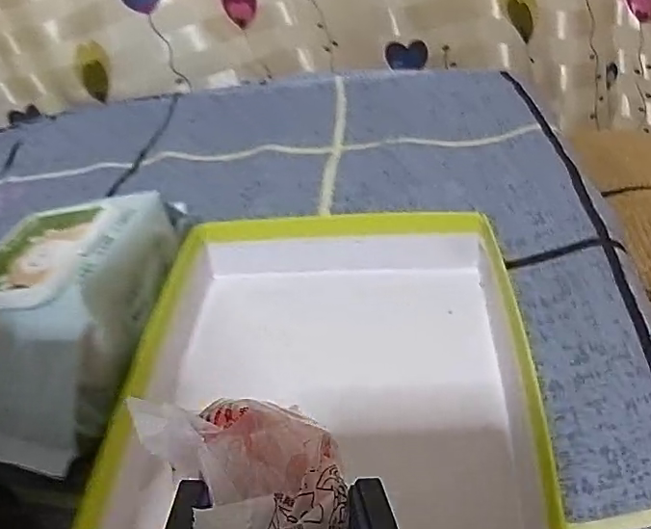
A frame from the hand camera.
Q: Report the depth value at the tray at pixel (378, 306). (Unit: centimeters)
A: It's 29.4 centimeters away.
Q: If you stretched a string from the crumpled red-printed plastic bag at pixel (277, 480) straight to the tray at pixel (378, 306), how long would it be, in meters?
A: approx 0.190 meters
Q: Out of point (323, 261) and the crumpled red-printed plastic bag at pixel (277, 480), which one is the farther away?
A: That's point (323, 261).
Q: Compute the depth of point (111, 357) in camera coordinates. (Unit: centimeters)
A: I'd estimate 22.3 centimeters.
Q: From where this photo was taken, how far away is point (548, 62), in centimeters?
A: 60.4 centimeters from the camera.
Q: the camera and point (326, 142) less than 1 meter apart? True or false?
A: True
